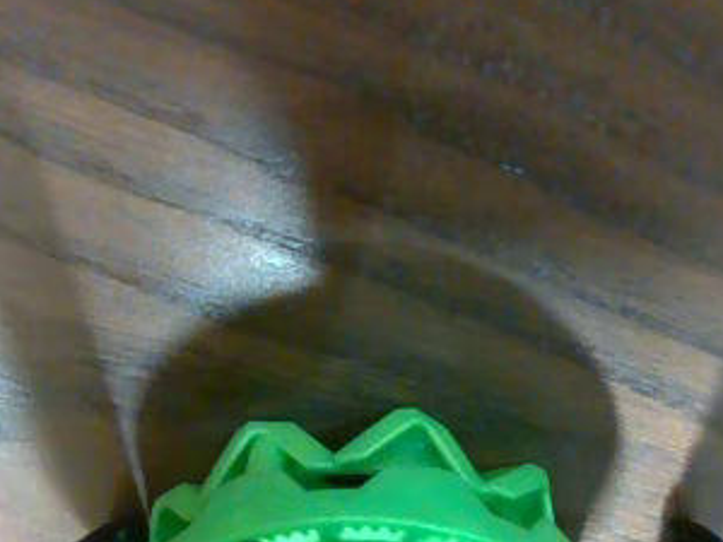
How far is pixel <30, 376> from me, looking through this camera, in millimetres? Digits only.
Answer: 81
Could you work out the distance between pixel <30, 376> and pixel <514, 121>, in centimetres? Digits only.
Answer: 5.4
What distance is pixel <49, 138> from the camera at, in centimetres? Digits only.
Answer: 6.6
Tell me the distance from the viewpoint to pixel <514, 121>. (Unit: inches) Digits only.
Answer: 2.5
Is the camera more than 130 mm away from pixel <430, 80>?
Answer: No
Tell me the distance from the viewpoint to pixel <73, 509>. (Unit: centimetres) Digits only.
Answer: 9.2
